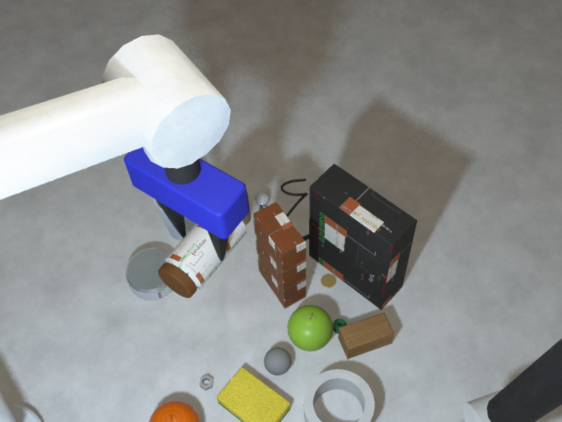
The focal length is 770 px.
The can at (147, 274) sits 1.3 m from the camera.
In this image, the depth of the box at (280, 254) is roughly 1.1 m.
From the viewpoint of this photo, the surface at (379, 328) is 1.2 m away.
The camera is separated from the surface at (421, 83) by 1.5 m.
The block at (365, 335) lies at roughly 1.2 m from the camera.
The image puts the surface at (155, 282) at a depth of 1.3 m.
